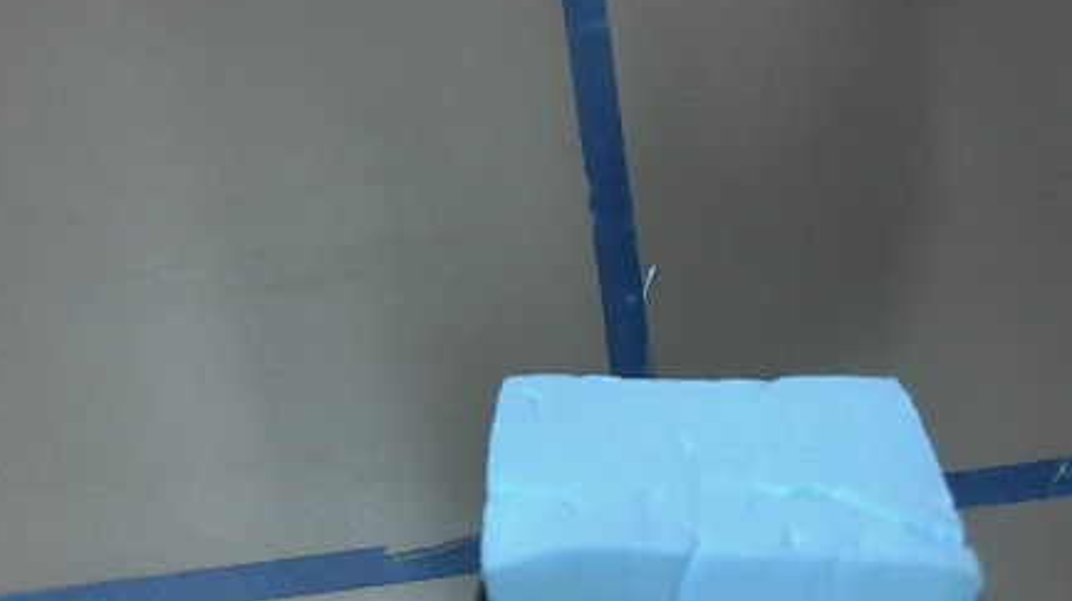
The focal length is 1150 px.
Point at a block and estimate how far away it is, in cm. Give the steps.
Position in the image: (734, 570)
Edge pixels: (486, 587), (976, 587)
Size in the image = 976 - 486 = 490 px
Real size ~ 5.6 cm
Distance from the camera = focal length * real size / size in the image = 1150 * 5.6 / 490 = 13.1 cm
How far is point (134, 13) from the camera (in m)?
0.259
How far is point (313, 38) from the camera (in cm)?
26.1
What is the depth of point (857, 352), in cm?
27.5
